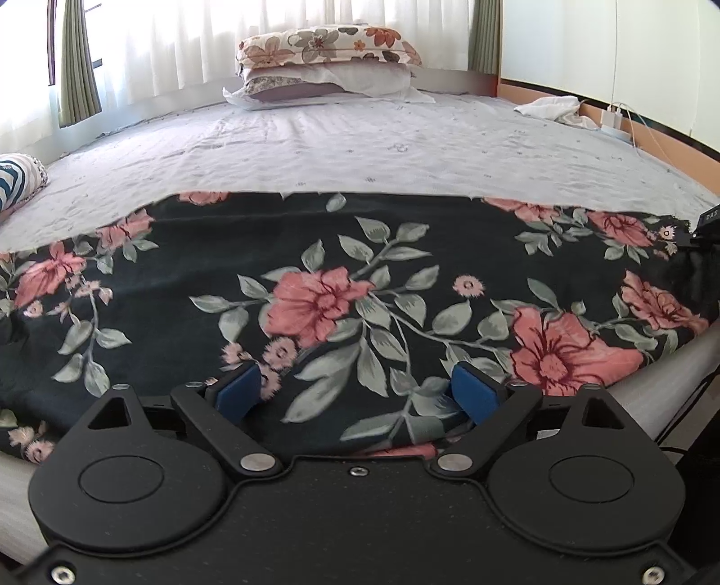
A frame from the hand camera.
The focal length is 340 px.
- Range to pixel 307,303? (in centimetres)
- About 20.6 centimetres.
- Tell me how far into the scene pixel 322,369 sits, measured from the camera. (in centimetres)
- About 16.7 centimetres.
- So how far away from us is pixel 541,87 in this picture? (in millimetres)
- About 1203 millimetres.
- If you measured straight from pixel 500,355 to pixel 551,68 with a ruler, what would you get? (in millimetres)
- About 1563 millimetres.
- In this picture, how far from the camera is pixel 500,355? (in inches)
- About 6.8 inches.
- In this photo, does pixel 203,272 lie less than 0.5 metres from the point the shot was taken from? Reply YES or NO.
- YES.
